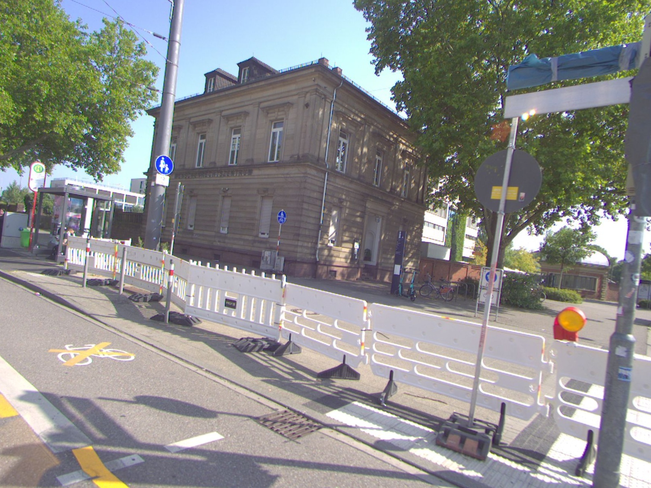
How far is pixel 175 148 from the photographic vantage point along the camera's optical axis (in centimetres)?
2792

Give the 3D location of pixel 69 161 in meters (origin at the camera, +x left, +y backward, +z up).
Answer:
(22.42, -35.00, 6.92)

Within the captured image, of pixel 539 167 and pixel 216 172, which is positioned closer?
pixel 539 167

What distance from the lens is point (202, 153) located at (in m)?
25.7

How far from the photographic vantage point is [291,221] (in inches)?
772

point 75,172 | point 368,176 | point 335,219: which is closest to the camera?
point 335,219

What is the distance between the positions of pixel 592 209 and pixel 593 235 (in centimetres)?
585

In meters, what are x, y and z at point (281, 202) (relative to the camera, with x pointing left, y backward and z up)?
(2.20, -20.22, 1.99)

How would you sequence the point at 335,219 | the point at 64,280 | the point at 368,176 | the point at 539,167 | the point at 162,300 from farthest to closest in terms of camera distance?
1. the point at 368,176
2. the point at 335,219
3. the point at 64,280
4. the point at 162,300
5. the point at 539,167

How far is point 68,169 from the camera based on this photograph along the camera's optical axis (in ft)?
115

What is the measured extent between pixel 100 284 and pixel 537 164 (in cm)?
980

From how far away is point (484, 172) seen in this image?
402 cm

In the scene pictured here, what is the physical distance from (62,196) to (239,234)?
8.74 meters

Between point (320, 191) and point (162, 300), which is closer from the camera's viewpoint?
point (162, 300)

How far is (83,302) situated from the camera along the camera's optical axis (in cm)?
790

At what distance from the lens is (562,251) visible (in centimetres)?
3315

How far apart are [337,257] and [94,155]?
2424cm

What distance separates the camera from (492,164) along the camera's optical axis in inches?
157

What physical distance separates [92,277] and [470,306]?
47.7ft

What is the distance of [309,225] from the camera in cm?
1971

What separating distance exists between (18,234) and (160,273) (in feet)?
40.2

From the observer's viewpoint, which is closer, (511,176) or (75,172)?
(511,176)

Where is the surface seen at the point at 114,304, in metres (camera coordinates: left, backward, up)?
(4.24, -7.98, -1.18)
